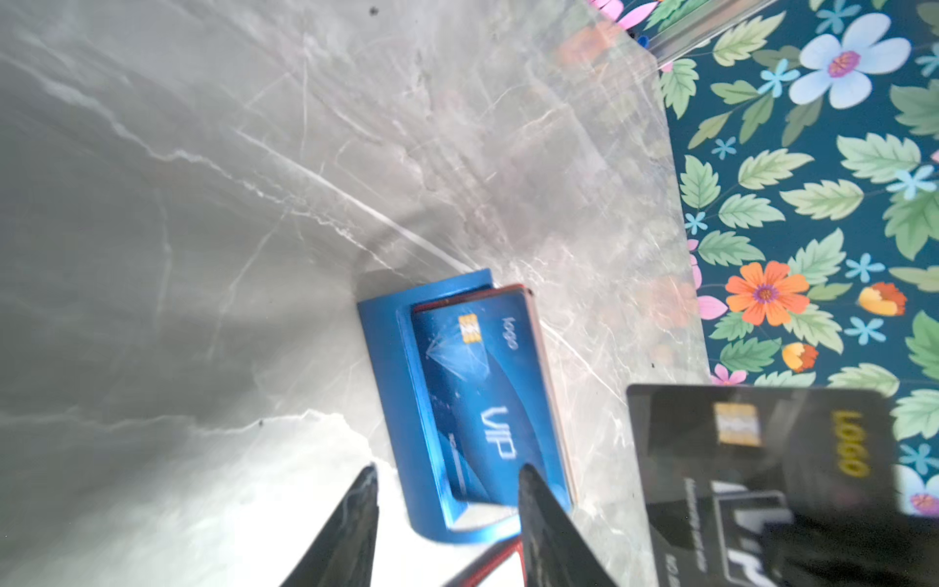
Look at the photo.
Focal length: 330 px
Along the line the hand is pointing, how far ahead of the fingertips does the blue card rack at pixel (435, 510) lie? roughly 24 mm
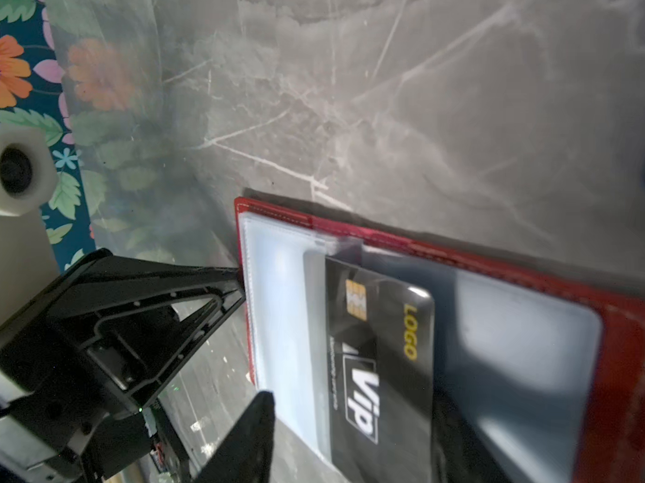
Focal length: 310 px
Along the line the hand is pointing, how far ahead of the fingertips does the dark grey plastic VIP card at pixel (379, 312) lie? roughly 15 mm
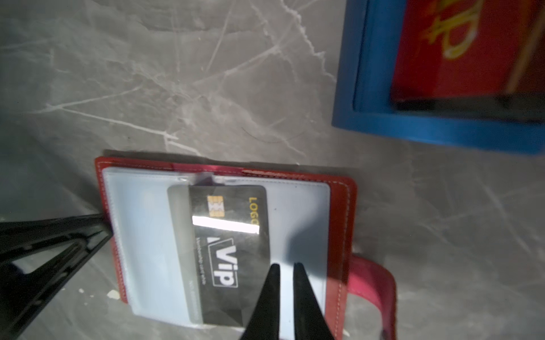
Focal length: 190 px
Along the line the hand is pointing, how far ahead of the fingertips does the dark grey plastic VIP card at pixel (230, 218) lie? roughly 21 mm
